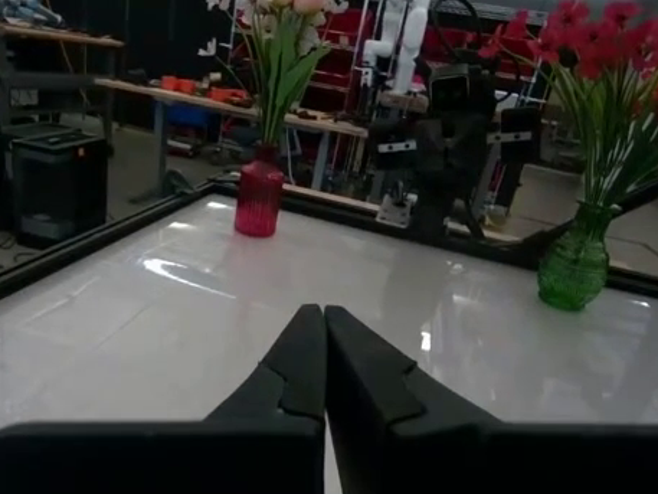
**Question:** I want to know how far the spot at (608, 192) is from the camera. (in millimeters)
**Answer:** 556 mm

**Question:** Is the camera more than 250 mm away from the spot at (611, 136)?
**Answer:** Yes

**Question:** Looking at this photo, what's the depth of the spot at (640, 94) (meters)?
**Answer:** 0.483 m

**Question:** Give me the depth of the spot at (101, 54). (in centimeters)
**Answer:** 378.9 cm

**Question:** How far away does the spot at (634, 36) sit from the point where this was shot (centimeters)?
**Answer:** 45.3 cm

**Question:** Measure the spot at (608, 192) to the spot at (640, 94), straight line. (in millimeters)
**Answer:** 115 mm

